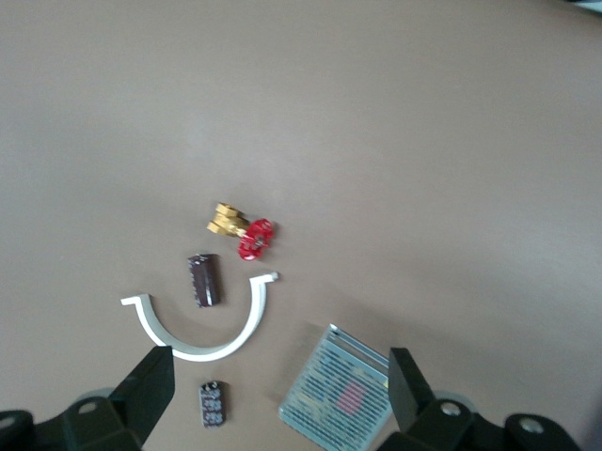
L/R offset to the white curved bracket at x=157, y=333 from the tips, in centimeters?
left: 17.3 cm
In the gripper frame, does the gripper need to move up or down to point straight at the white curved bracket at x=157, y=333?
down
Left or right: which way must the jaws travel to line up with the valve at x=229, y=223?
left
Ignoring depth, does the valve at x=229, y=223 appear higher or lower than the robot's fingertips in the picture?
higher
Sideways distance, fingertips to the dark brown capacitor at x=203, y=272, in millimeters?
left: 109 mm
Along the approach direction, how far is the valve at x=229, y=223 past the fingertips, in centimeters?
around 26.4 cm
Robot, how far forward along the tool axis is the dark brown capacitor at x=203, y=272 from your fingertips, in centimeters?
around 26.6 cm
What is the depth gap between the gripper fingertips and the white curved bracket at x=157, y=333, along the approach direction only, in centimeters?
around 28.2 cm
